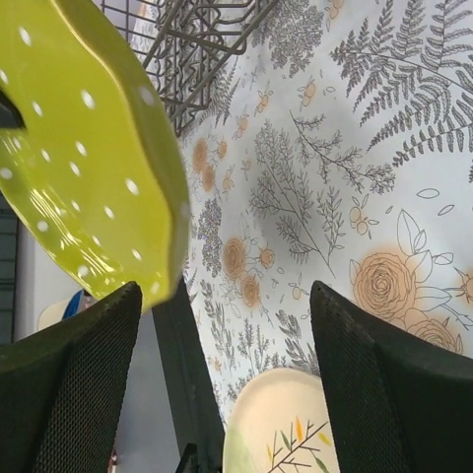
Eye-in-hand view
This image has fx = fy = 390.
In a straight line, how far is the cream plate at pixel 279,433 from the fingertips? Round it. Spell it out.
Nineteen centimetres.
